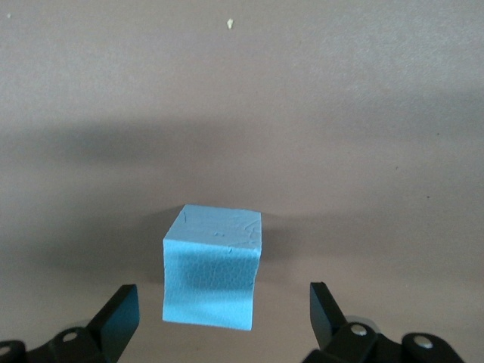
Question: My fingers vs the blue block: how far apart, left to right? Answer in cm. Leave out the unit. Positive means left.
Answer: 0.7

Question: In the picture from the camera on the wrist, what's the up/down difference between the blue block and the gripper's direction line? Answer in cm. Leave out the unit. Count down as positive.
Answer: -2.3

